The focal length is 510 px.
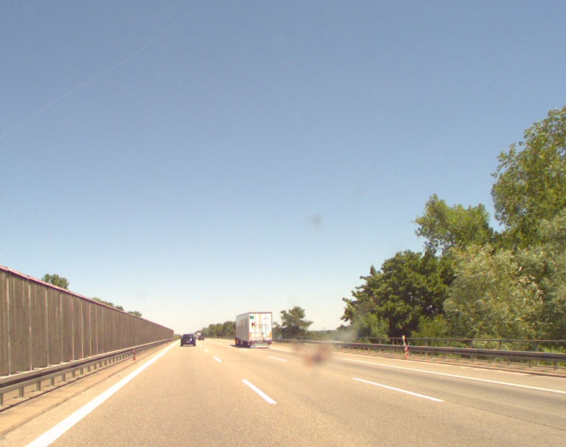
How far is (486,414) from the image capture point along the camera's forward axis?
946 centimetres

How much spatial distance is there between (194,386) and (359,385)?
4.78m

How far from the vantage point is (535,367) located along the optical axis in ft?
67.8

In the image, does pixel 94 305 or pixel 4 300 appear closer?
pixel 4 300

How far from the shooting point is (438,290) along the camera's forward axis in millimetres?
43899

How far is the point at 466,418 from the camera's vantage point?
905cm

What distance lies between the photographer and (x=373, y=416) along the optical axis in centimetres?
907

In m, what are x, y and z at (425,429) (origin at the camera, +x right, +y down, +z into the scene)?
(2.19, 3.19, 8.00)

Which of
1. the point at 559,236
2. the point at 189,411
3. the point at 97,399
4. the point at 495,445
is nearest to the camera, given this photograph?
the point at 495,445

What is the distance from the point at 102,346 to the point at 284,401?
1993cm

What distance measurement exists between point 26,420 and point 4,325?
18.8ft

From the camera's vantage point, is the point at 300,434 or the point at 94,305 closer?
the point at 300,434

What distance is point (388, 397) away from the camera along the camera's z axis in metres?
11.9

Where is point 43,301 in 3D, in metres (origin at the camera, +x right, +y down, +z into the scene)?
(-8.35, 2.55, 16.41)

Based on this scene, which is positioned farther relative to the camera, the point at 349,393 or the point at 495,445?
the point at 349,393

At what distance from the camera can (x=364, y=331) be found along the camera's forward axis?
46296 mm

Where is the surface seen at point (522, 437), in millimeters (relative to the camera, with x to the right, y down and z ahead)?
(3341, 3027, 7454)

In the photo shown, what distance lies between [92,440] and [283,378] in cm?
1090

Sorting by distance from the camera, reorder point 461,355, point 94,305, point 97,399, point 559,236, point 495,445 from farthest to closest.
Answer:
point 559,236, point 461,355, point 94,305, point 97,399, point 495,445

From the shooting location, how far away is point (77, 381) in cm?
1445

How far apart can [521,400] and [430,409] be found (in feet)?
9.09

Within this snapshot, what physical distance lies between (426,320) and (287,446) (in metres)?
32.8

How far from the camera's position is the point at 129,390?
13.0 metres
